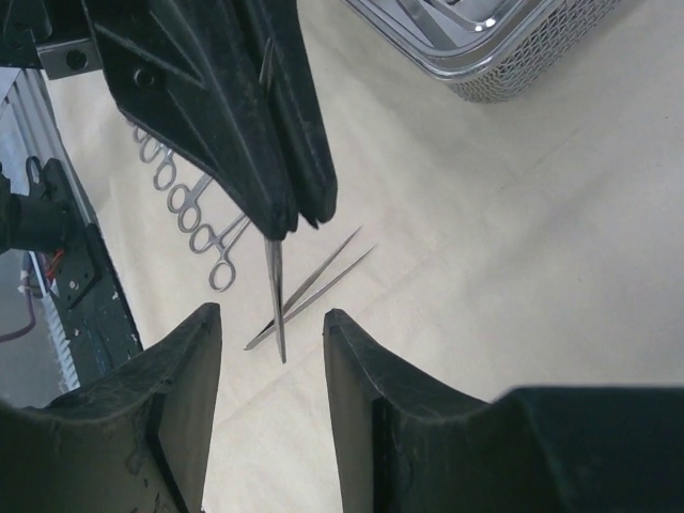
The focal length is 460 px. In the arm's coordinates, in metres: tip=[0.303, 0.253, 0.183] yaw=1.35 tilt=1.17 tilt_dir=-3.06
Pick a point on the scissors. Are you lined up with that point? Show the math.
Scissors: pixel (192, 192)
Going straight down, the gripper lands at: (429, 337)
Offset right in the picture ~ -0.208 m
Offset up in the picture ~ 0.136 m
Picture right, in the arm's axes = (cos(yaw), sin(yaw)) = (cos(1.35), sin(1.35)) = (0.219, 0.976)
Picture up, in the arm's axes = (-sin(yaw), cos(yaw)) = (-0.976, 0.219)
Move = offset right * picture right + offset up * picture up = -0.208 * (0.219, 0.976) + 0.136 * (-0.976, 0.219) = (-0.178, -0.173) m
Goal = tip + move = (0.303, 0.253) + (-0.178, -0.173) = (0.125, 0.080) m
Length of the move = sqrt((-0.178)**2 + (-0.173)**2) = 0.248 m
Lined up (within 0.02 m)? 0.248 >= 0.02, so no
